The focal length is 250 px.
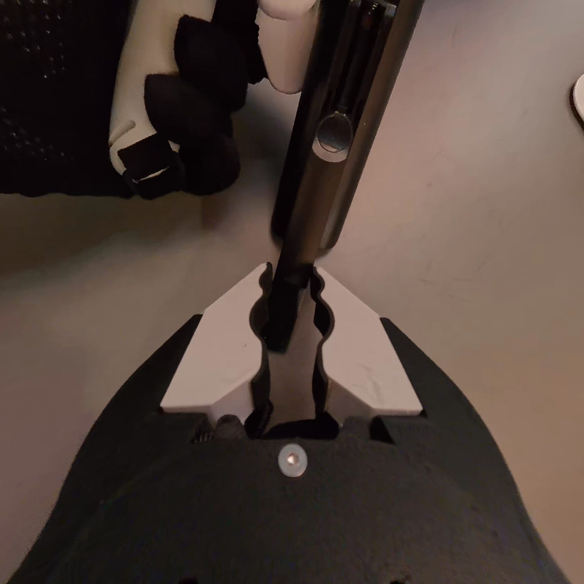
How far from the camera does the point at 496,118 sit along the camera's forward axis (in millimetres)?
192

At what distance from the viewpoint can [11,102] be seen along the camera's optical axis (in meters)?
0.08

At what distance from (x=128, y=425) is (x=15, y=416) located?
13.1 cm

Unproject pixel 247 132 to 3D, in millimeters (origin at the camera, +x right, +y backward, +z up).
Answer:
(-31, -167, 109)

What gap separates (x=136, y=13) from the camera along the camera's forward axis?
0.290 ft

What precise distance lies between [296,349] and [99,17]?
15.8 centimetres

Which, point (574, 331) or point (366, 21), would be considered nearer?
point (366, 21)

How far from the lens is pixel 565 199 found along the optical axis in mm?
188

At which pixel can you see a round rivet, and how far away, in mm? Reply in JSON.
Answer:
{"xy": [331, 139], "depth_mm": 119}

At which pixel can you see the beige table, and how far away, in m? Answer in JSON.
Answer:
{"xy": [442, 253], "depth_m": 0.171}

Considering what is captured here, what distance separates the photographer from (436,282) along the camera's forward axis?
0.17 meters

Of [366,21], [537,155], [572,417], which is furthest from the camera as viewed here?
[537,155]

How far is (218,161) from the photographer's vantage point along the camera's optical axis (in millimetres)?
120

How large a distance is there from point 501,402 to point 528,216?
0.447 ft

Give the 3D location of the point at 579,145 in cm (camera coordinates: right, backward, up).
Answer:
(23.1, -19.7, 11.8)

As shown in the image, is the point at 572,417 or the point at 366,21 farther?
the point at 572,417

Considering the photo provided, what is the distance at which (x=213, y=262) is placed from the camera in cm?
15.2

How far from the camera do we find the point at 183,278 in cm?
14.9
